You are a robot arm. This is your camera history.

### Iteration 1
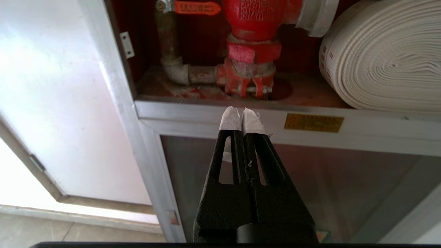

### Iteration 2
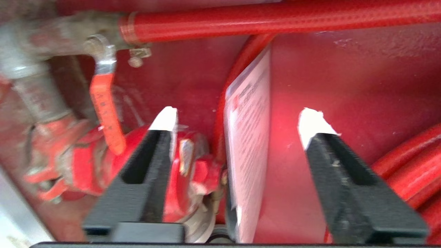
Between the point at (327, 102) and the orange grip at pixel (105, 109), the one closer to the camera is the orange grip at pixel (105, 109).
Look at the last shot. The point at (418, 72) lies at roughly 212 mm from the camera.
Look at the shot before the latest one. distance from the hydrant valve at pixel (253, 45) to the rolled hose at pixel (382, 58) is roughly 200 mm
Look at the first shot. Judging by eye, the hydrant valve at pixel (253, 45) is 363 mm from the camera.
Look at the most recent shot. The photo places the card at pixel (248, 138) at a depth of 188 mm.
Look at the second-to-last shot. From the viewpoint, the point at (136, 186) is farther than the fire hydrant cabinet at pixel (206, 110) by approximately 600 mm.
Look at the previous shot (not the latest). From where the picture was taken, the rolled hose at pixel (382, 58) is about 339 mm away.
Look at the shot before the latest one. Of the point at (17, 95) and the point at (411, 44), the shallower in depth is the point at (411, 44).
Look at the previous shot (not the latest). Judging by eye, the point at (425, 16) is 295 mm from the camera.
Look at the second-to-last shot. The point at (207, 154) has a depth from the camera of 472 mm.
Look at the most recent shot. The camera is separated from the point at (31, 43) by 208 mm.
